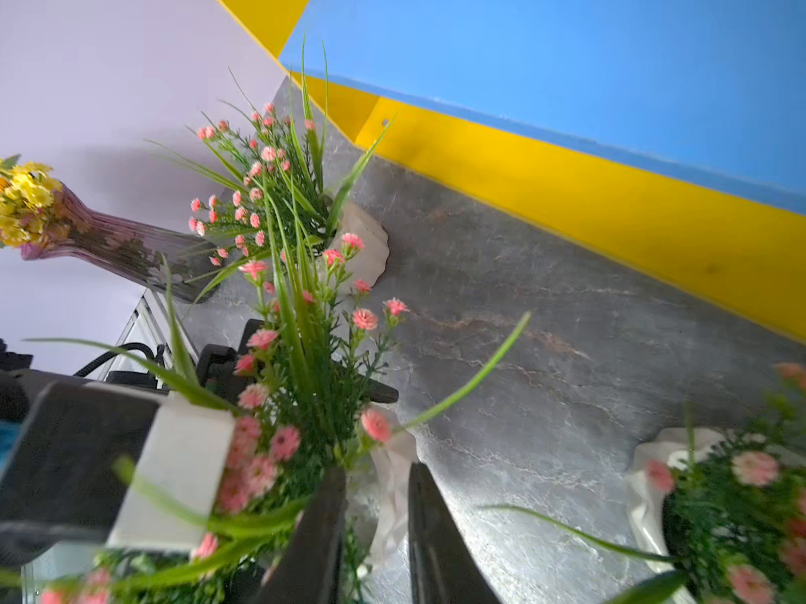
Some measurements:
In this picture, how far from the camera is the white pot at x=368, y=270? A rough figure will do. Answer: approx. 367 mm
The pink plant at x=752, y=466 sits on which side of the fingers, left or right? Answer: right
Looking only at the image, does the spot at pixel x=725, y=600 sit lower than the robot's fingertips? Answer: yes
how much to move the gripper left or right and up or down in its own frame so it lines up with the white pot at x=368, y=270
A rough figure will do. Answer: left 7 mm, down 56 mm
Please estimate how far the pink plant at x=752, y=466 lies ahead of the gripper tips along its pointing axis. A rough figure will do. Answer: approx. 19 mm
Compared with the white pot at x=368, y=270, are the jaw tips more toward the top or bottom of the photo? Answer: bottom
